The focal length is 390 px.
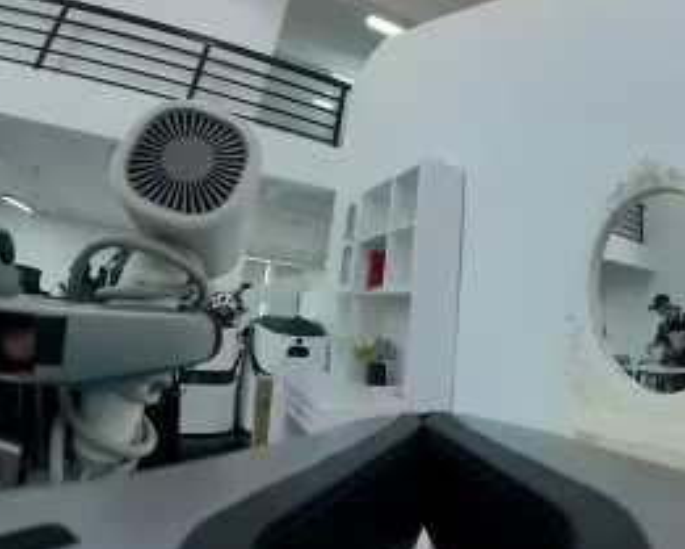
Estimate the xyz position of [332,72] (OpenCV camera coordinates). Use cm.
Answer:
(-19.3, -245.8, 450.2)

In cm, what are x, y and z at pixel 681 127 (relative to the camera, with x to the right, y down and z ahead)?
(95.9, -39.8, 82.4)

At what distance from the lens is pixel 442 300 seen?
1823 millimetres

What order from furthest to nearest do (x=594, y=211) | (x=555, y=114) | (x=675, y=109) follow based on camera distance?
(x=555, y=114) > (x=594, y=211) > (x=675, y=109)

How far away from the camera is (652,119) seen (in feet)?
3.002

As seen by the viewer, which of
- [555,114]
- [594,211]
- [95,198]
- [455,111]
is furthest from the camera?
[95,198]

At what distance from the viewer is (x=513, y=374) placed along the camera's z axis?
1.442 m

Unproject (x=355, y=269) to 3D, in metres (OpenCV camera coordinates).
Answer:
(0.079, -0.030, 2.469)

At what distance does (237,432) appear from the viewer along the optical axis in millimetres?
3007

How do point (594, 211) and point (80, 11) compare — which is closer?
point (594, 211)

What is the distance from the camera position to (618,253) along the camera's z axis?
3.441 feet

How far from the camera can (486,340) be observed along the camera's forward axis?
1.620 m

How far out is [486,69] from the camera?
1814mm

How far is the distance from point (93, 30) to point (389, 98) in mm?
3299

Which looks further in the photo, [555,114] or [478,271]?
[478,271]

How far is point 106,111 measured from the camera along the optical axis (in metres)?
3.524

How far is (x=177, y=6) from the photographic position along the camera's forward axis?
384.1cm

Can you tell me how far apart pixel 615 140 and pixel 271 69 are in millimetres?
4032

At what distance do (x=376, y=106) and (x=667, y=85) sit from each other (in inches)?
106.67

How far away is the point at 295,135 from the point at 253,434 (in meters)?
2.737

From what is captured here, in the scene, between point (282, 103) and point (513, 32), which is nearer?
point (513, 32)

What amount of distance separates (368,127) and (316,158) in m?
0.687

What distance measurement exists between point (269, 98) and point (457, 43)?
2.578 m
